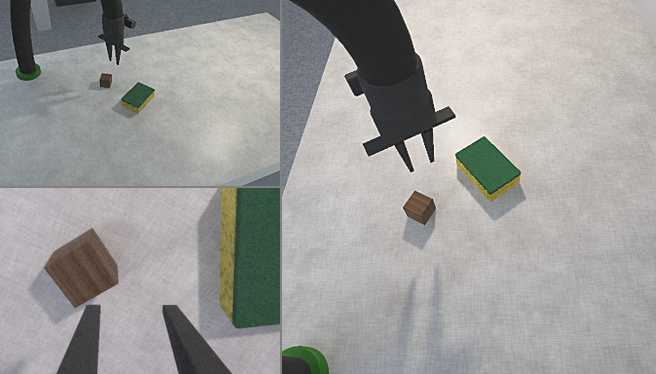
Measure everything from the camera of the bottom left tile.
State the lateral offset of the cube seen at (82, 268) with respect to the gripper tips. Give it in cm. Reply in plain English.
Close to 2.9 cm left.
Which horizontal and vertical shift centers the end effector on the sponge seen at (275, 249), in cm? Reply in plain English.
That's 10.5 cm right and 0.3 cm up.
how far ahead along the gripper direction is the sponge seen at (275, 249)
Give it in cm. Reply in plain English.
Around 7.3 cm forward.
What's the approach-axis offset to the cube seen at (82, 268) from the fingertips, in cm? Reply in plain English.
Something like 6.9 cm.
